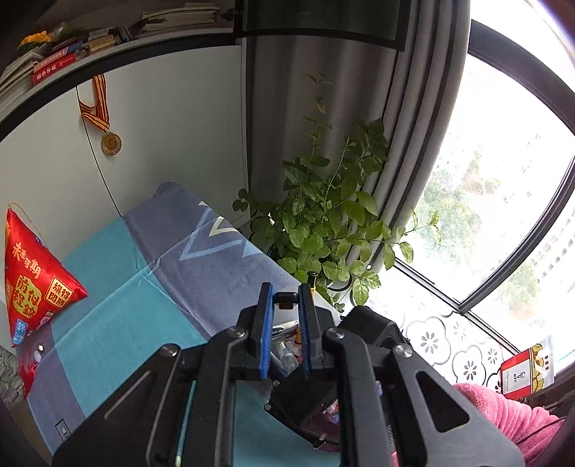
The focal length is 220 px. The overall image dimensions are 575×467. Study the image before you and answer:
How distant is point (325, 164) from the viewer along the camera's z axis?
0.532 meters

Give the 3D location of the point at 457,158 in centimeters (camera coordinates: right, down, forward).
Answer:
(60.2, -27.4, 58.3)

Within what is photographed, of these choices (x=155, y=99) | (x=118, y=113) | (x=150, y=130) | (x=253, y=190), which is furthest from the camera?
(x=253, y=190)

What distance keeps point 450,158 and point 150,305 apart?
93.0cm

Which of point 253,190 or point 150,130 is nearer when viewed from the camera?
point 150,130

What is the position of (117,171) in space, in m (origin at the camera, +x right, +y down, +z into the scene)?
(-0.475, -0.177, 0.458)

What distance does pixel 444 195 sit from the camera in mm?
690

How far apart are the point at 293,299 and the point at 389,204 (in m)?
0.586

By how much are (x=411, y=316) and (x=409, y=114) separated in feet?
2.605

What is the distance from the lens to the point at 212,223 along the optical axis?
37.1 centimetres

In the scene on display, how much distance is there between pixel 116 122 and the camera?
1.243 feet

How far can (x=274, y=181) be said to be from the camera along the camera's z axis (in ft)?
2.986

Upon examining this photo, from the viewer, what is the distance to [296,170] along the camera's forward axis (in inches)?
19.29

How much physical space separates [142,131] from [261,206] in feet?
1.428

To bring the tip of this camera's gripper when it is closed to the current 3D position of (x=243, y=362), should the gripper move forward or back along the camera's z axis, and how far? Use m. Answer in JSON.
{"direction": "back", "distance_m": 0.063}

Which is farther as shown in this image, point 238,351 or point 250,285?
point 250,285

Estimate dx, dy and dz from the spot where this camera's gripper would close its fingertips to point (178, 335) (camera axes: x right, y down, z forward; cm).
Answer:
(-14.2, 9.5, 10.8)

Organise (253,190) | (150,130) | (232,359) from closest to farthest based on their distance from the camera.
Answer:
(232,359) → (150,130) → (253,190)

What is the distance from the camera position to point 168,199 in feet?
1.354

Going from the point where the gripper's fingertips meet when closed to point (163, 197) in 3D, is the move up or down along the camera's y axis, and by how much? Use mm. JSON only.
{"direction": "up", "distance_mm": 115}

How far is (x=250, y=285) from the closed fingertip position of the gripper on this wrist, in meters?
0.182

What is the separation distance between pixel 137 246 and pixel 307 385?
36.3cm

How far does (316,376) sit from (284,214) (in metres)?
0.480

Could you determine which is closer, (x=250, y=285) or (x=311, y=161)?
(x=250, y=285)

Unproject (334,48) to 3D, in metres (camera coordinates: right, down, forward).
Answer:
(0.122, -0.502, 0.425)

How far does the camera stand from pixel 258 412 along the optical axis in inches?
7.27

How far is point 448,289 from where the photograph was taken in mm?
868
